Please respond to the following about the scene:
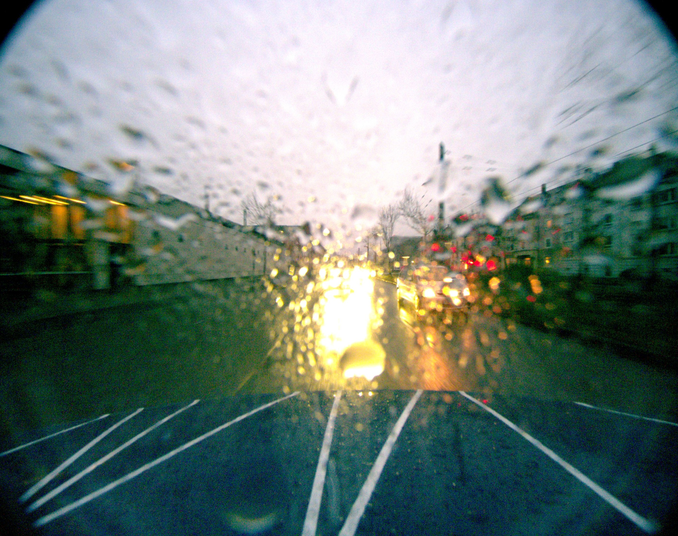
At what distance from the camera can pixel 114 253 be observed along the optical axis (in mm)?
13396

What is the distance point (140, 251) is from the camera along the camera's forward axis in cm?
1441

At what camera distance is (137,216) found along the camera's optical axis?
1416cm

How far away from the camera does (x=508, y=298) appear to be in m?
10.9

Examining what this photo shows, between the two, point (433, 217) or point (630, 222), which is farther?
point (630, 222)

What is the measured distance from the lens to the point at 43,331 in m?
5.63

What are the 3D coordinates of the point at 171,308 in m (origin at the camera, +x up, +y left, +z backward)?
(-1.39, 6.24, -8.79)

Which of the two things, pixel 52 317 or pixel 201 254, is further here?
pixel 201 254

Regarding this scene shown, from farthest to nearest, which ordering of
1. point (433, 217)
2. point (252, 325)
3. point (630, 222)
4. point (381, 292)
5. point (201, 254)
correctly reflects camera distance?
point (630, 222), point (201, 254), point (433, 217), point (381, 292), point (252, 325)

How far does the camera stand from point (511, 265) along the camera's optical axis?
168ft

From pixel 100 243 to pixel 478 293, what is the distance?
19737 millimetres

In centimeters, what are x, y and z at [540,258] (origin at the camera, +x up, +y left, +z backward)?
(234, -3845, -4579)

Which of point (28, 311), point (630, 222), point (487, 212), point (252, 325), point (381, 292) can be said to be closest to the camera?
point (252, 325)

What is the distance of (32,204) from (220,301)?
1435 centimetres

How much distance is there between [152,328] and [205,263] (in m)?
16.8

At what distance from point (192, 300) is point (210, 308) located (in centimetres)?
263

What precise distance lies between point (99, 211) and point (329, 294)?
12.7 metres

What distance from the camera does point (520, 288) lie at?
15668mm

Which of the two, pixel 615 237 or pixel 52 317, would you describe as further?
pixel 615 237

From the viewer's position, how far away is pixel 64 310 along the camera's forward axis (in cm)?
813

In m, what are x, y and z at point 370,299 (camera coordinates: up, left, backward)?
(-1.48, -1.56, -12.25)

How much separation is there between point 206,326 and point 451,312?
739cm

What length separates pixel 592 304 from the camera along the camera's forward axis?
30.1ft
